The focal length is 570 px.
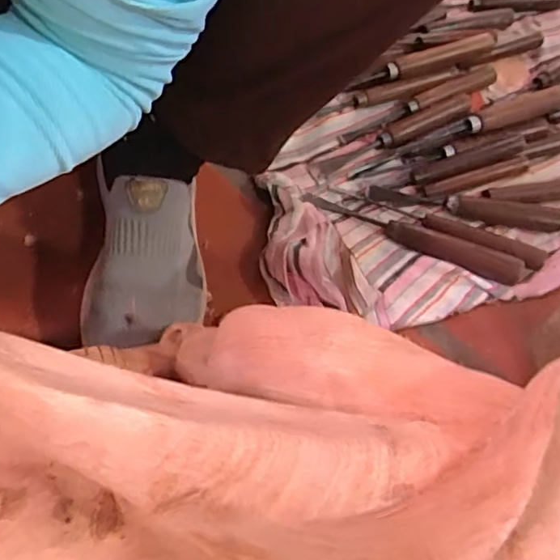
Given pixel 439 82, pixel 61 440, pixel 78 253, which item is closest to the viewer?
pixel 61 440

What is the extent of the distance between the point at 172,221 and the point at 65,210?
126 millimetres

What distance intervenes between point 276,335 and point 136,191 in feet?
0.53

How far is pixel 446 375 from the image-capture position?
27.9 cm

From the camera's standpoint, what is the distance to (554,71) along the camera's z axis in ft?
2.00

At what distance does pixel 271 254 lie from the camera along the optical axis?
452 millimetres

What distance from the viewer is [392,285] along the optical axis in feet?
1.54

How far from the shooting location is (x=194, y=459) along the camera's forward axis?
0.17 metres

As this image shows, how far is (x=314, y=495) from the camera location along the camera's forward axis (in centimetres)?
18.2

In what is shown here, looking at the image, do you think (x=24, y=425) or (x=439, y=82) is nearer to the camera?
(x=24, y=425)

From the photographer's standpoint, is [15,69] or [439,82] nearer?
[15,69]

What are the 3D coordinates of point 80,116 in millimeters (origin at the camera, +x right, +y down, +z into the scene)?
(-78, -64, 218)

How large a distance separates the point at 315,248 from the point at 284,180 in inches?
2.64

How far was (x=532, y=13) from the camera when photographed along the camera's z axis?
683 millimetres

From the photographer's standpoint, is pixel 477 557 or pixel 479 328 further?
pixel 479 328

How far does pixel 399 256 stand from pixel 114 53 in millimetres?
318

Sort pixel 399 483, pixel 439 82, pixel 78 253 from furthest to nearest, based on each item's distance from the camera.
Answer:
pixel 439 82 > pixel 78 253 > pixel 399 483

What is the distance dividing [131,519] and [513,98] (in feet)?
1.93

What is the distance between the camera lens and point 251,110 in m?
0.32

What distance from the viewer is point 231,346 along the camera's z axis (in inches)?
11.84

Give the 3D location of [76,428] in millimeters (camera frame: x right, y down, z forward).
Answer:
(-60, 44, 169)

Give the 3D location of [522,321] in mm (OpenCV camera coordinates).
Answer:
(191, 32, 457)

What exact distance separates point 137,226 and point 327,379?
18.8cm
